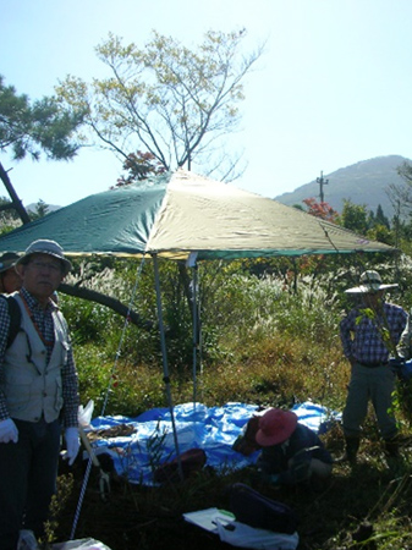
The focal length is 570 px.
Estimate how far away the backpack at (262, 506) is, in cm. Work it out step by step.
Edges: (227, 496), (296, 530)
True size ≈ 43.2 cm
Size in the image = √((296 − 227)² + (530 − 496)²) = 77 px
Distance = focal length × true size / size in the image = 570 × 43.2 / 77 = 319.8 cm
